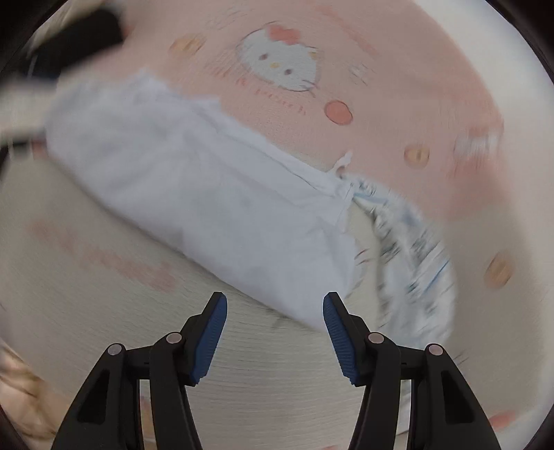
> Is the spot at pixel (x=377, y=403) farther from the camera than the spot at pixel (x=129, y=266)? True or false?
false
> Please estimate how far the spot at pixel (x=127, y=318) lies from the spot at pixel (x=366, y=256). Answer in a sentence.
They're about 12.2 inches apart.
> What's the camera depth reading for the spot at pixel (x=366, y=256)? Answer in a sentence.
I'd say 11.8 inches.
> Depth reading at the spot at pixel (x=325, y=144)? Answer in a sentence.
I'd estimate 14.6 inches.
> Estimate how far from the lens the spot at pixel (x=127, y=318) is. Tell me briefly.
5.6 inches or so.
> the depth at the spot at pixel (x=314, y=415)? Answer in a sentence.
I'd say 6.9 inches.
